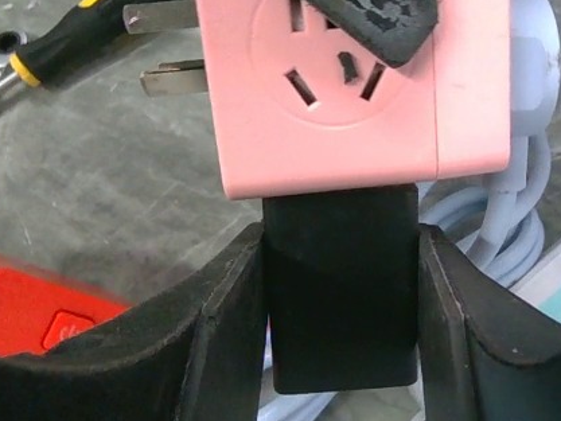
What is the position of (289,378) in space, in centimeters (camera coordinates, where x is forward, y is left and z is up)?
(14.2, -0.3, -3.9)

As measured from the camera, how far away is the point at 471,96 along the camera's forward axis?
0.356 ft

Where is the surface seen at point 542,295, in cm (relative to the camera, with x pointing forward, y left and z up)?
(21.3, -10.0, -3.3)

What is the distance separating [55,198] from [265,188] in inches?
7.69

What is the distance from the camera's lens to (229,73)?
11.0cm

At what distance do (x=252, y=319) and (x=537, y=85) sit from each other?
0.078 m

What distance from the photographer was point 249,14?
106 millimetres

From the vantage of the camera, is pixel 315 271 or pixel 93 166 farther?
pixel 93 166

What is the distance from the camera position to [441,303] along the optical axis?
0.092 m

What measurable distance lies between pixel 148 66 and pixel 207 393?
9.37 inches

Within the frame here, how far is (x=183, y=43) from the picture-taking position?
0.297 m

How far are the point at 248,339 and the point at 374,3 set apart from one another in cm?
6.5

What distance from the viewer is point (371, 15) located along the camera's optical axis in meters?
0.097

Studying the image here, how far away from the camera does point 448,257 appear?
0.113m

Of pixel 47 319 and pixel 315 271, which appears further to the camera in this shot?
pixel 47 319

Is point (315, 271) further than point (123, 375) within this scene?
Yes

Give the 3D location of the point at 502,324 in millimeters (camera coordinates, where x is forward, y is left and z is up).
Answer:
(80, -31, -16)

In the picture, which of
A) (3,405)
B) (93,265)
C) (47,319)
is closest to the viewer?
(3,405)

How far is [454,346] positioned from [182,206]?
210 millimetres

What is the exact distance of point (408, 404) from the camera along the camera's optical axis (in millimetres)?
241

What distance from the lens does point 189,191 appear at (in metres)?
0.277

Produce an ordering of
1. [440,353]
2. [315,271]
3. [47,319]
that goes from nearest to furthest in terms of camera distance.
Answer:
[440,353], [315,271], [47,319]
